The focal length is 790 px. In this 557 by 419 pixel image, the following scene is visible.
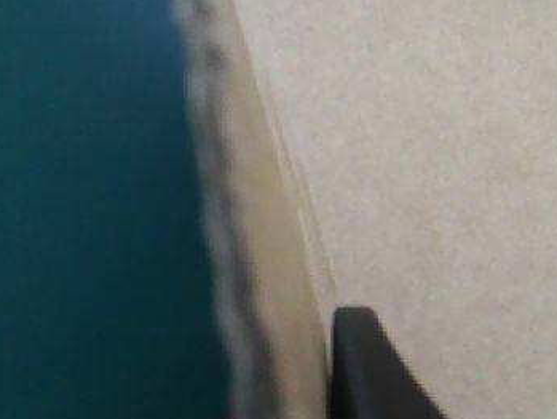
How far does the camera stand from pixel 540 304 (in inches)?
8.61

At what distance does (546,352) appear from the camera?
0.221 m

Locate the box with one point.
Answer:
(545, 104)

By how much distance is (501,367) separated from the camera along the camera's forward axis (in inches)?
8.71

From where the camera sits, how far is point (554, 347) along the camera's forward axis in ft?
0.724

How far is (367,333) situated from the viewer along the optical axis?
0.353 ft
